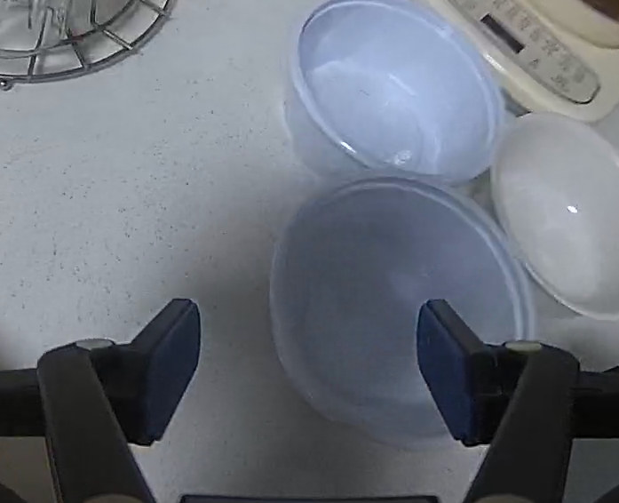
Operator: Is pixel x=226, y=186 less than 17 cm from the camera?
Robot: No
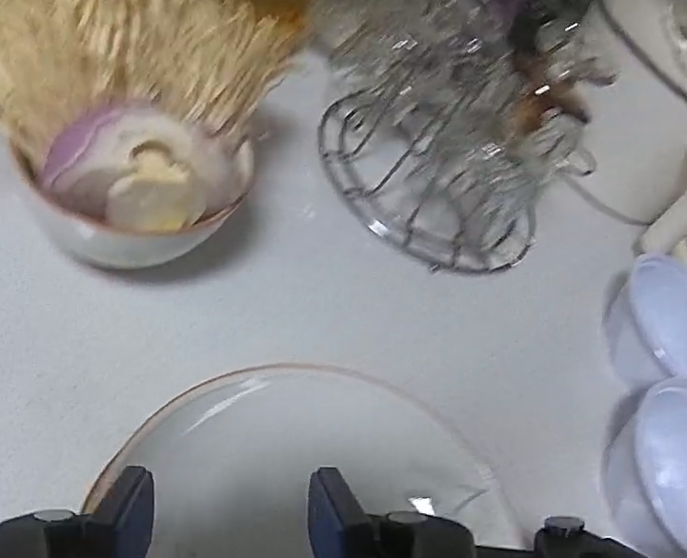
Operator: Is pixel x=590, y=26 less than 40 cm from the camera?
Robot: No
